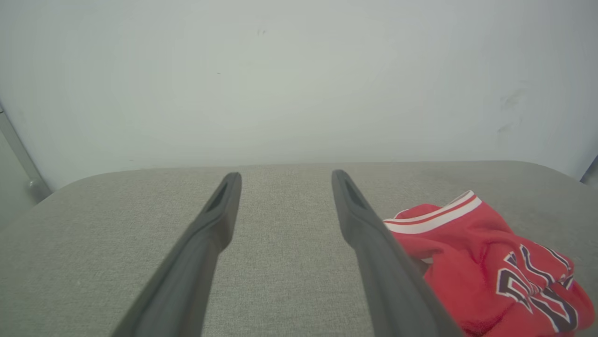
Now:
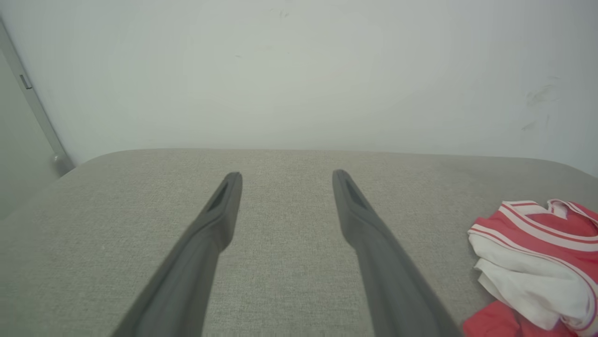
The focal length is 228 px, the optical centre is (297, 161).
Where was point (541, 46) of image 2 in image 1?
[509, 52]
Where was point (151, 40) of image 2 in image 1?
[127, 60]
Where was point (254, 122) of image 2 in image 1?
[237, 138]
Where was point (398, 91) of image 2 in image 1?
[377, 102]
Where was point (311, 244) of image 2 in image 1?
[295, 265]
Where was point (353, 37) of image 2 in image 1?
[330, 51]
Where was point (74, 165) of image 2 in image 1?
[51, 191]
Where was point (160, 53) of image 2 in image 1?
[137, 73]
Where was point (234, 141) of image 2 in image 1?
[217, 157]
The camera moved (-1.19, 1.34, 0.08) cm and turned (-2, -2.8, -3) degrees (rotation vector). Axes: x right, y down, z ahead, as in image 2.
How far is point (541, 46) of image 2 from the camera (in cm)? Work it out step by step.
Match in image 1: (509, 52)
Lens distortion: too large to triangulate
Depth by eye ≈ 54.5 cm
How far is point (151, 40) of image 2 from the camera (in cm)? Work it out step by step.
Match in image 1: (127, 60)
Lens distortion: small
Without the rotation = (127, 60) rotated by (2, 2.8, 3) degrees = (147, 46)
Parallax in y = 46 − 40 = 6 px, too small to triangulate
Depth by eye ≈ 52.2 cm
